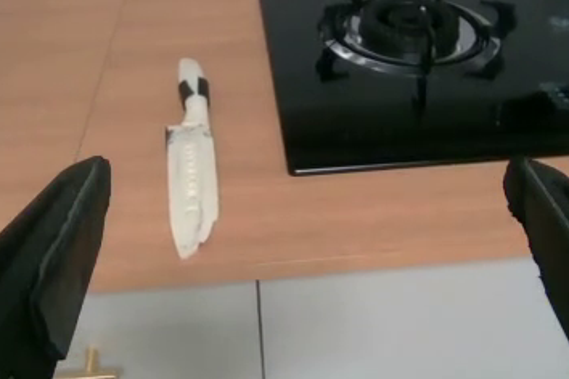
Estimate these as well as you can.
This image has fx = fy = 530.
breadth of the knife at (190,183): 1.5 inches
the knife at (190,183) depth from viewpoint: 16.3 inches
